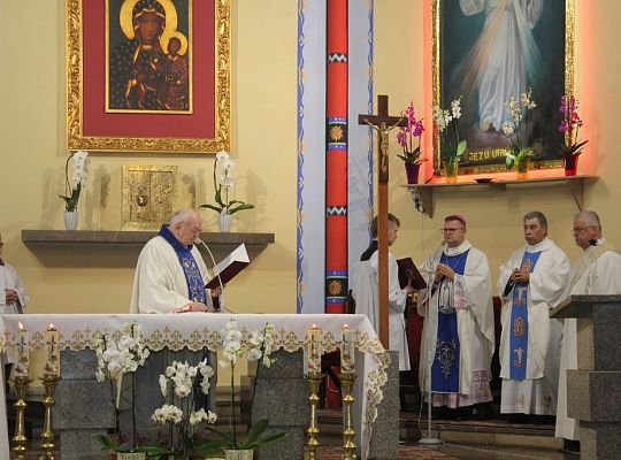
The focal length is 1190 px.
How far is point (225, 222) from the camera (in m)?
10.734
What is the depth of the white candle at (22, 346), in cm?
704.7
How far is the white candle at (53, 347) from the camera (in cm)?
702.7
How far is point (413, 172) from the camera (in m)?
10.773
